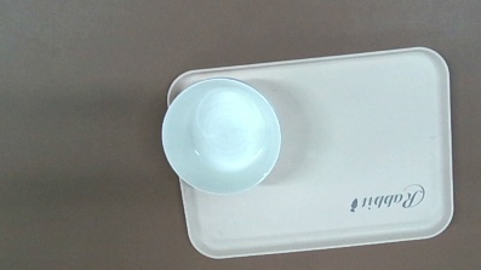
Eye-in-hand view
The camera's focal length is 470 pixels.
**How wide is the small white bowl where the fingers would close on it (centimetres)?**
Approximately 11.8 cm.

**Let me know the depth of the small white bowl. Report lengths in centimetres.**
Looks like 51.0 cm.

